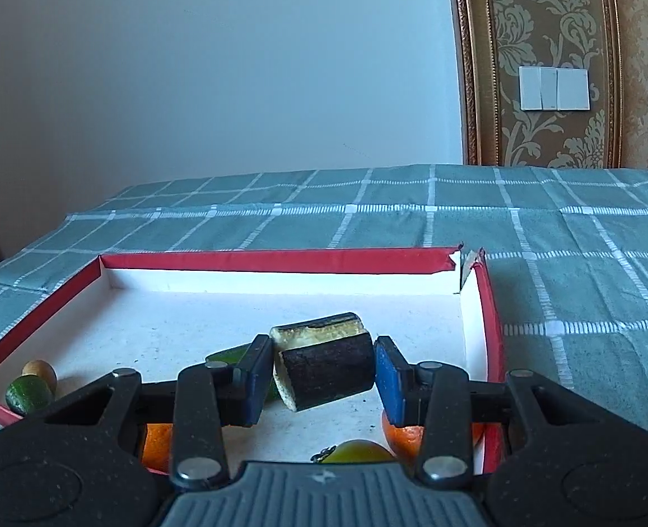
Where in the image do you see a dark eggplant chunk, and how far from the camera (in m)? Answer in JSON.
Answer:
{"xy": [327, 368], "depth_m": 0.126}

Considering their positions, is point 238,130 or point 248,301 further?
point 238,130

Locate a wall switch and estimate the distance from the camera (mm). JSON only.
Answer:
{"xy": [551, 88], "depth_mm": 705}

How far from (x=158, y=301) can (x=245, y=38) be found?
2.082 ft

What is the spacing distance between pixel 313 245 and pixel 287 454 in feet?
0.781

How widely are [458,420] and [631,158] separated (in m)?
1.090

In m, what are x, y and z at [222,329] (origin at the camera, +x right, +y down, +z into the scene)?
(-0.071, 0.046, 0.284)

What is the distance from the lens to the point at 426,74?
76.3 centimetres

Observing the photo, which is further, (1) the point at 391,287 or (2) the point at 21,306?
(2) the point at 21,306

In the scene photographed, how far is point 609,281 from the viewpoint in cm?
27.6

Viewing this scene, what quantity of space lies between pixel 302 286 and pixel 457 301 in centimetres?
11.3

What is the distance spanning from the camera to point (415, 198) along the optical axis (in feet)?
1.579

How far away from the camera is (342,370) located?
12.6 cm

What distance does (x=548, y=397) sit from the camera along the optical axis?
7.7cm

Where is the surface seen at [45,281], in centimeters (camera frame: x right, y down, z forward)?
(-30.9, 2.3, 39.2)

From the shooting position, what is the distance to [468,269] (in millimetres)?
279

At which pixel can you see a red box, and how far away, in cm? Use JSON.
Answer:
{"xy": [271, 258], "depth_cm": 31.6}

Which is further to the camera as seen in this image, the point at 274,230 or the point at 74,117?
the point at 74,117

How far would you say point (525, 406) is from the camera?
2.84 inches

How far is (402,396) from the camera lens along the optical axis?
0.312 feet
